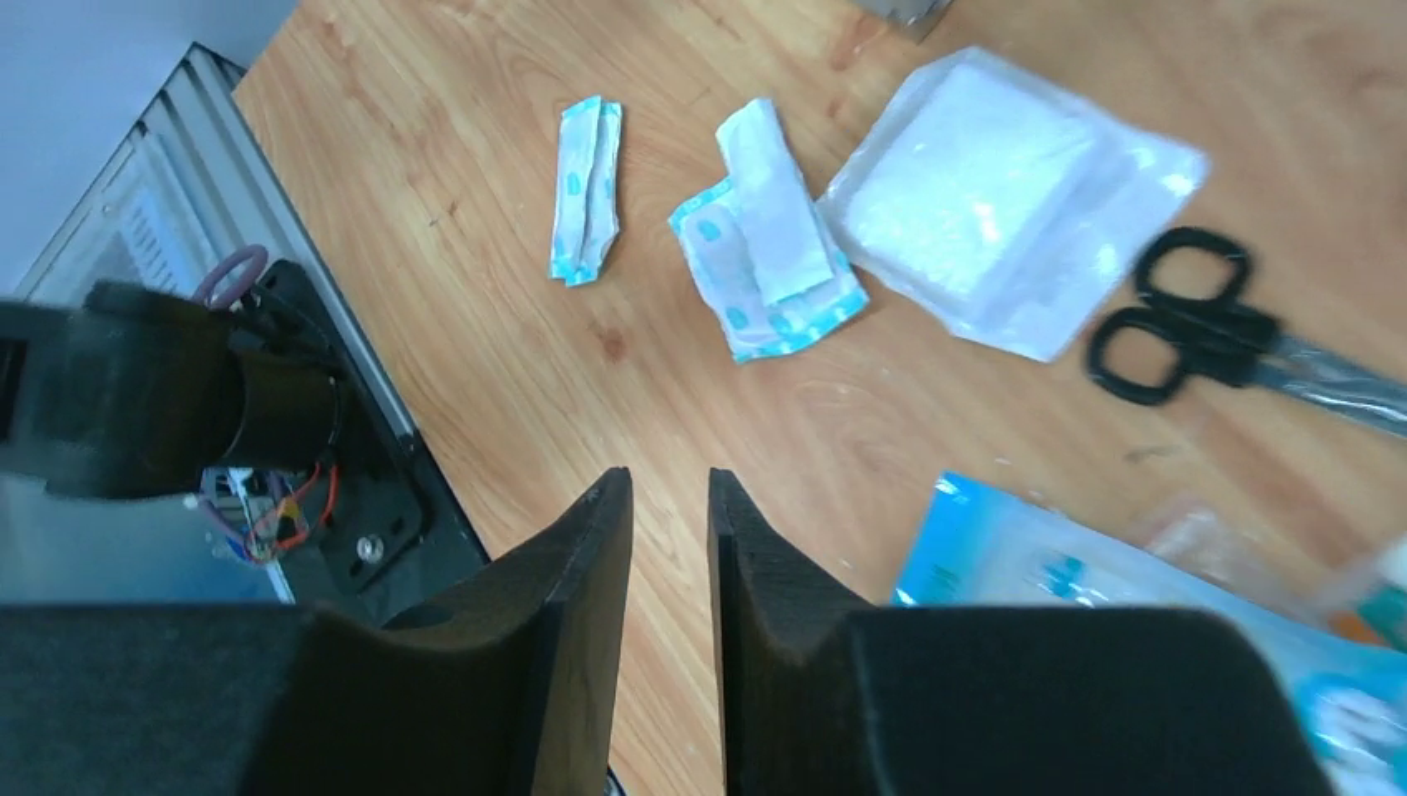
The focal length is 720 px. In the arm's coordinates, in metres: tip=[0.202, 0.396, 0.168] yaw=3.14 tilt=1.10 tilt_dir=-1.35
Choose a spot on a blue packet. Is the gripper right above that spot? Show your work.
Blue packet: at (1004, 554)
Going straight down, the gripper lands at: (832, 509)
Offset right in the picture ≈ 0.062 m
Offset up in the picture ≈ -0.017 m
Picture right, in the arm's axes = (cos(yaw), sin(yaw)) = (cos(3.14), sin(3.14)) = (-1.000, 0.002)
Picture up, in the arm's axes = (-sin(yaw), cos(yaw)) = (-0.002, -1.000)
Move = offset right · picture right + offset up · picture up = 0.062 · (-1.000, 0.002) + (-0.017) · (-0.002, -1.000) = (-0.062, 0.017) m
New position = tip + move = (0.202, 0.396) + (-0.062, 0.017) = (0.140, 0.413) m
Distance to move = √((-0.062)² + 0.017²) = 0.064 m
Lined up (within 0.02 m)? 0.064 ≥ 0.02, so no
